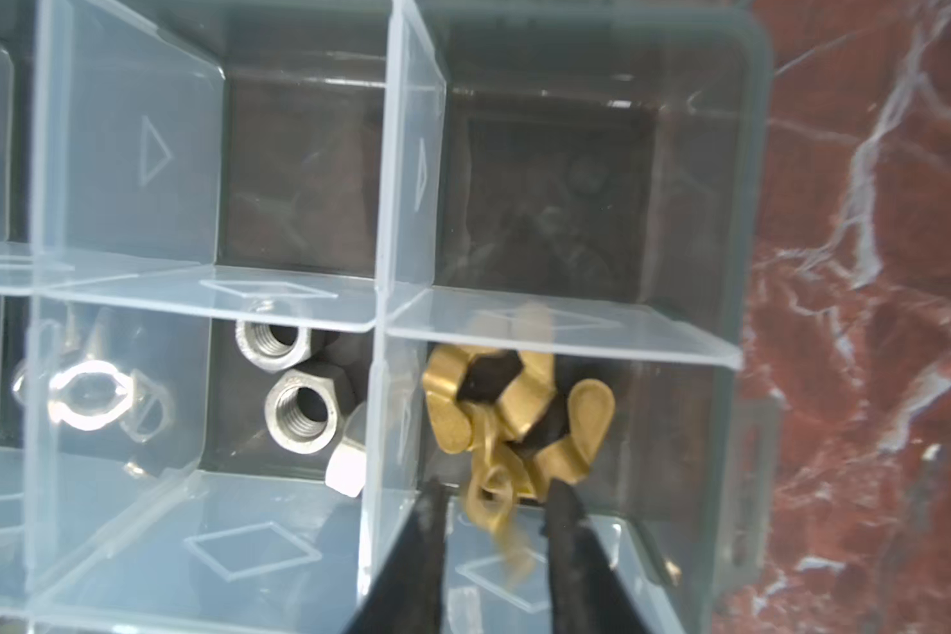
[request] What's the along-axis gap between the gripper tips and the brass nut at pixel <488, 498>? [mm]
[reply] 22 millimetres
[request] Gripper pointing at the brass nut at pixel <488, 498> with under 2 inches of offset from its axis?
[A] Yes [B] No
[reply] [A]
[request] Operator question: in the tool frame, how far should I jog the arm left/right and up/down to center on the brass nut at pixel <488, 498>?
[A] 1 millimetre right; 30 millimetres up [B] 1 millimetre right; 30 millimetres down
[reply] [B]
